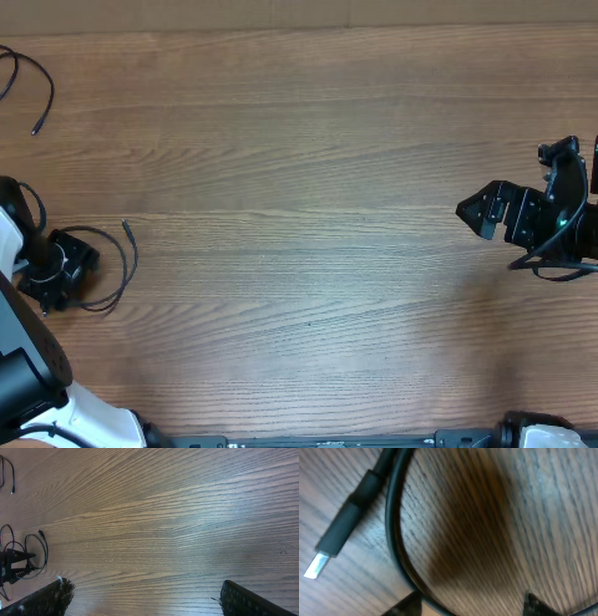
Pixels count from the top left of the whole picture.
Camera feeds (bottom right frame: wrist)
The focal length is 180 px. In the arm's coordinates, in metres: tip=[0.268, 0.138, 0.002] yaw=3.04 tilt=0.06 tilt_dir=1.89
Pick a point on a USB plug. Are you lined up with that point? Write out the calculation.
USB plug: at (337, 539)
Where the gripper would land: (472, 583)
Offset right in the picture ≈ -0.062 m
Offset up in the picture ≈ 0.034 m
Picture right, in the arm's axes = (cos(yaw), sin(yaw)) = (cos(3.04), sin(3.04)) = (-0.995, 0.101)
Picture up, in the arm's axes = (-sin(yaw), cos(yaw)) = (-0.101, -0.995)
Move = offset right × picture right + offset up × picture up = -0.062 × (-0.995, 0.101) + 0.034 × (-0.101, -0.995) = (0.058, -0.040) m
Target = tip + move = (0.268, 0.138) + (0.058, -0.040) = (0.326, 0.098) m
Distance to move = √(0.058² + (-0.040)²) = 0.070 m
Lined up (within 0.02 m)? 0.070 ≥ 0.02, so no
